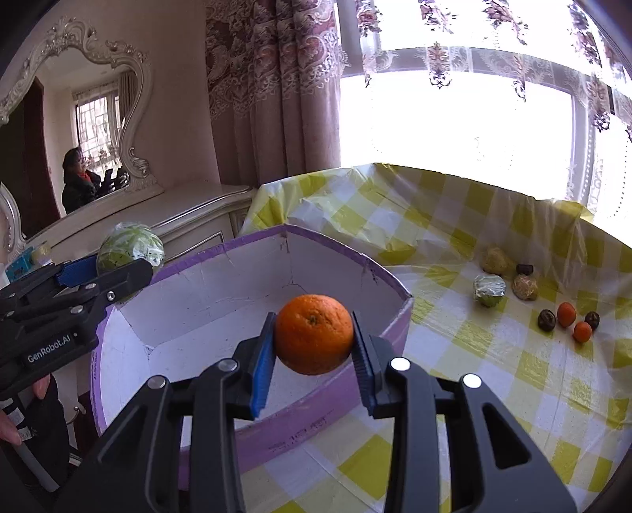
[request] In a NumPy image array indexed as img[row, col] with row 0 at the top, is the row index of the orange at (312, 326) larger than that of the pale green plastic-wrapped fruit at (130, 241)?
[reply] yes
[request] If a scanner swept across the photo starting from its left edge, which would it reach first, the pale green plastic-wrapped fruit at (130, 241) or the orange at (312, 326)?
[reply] the pale green plastic-wrapped fruit
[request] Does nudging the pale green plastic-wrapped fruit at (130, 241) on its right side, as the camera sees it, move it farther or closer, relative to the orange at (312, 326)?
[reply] farther
